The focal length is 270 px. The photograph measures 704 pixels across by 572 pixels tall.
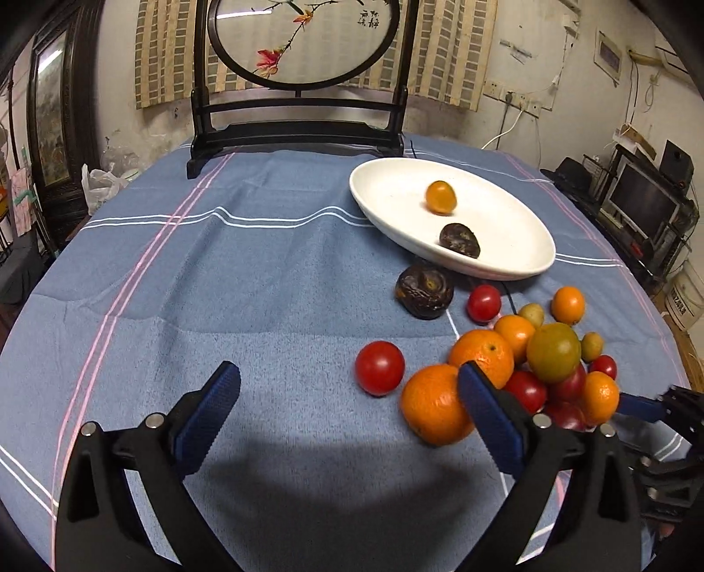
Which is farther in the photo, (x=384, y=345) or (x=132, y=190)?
(x=132, y=190)

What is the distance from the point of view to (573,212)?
0.41 meters

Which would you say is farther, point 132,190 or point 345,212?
point 132,190

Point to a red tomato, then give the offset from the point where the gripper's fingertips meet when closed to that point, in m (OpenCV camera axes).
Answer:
(379,367), offset (0.017, 0.007, 0.010)

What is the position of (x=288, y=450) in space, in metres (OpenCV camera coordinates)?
(-0.031, 0.085, 0.123)

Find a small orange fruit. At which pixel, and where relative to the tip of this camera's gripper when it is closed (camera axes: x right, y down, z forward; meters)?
(441,197), offset (0.107, -0.141, 0.157)

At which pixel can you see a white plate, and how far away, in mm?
(506, 270), 192 mm

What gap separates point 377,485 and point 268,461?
0.191 feet

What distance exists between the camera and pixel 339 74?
33.5cm

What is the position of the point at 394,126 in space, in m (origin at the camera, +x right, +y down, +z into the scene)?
(0.080, -0.280, 0.401)

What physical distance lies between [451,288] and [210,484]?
0.675 feet

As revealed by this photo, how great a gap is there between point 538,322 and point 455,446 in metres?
0.12

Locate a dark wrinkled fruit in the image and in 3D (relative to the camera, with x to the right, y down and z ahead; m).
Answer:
(460, 239), at (0.100, -0.045, 0.226)

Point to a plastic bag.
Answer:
(99, 185)

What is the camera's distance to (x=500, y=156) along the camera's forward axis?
23.95 inches

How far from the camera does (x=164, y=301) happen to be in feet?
0.56

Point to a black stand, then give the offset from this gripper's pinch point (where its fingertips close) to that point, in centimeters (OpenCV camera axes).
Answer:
(299, 132), offset (-8.2, -30.1, 26.7)

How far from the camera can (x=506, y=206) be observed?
33.1 cm

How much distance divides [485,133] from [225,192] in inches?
47.01

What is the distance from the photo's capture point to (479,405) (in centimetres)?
8.8

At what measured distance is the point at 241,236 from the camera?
0.24 meters

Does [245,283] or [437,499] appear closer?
[437,499]

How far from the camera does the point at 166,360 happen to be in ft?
0.47
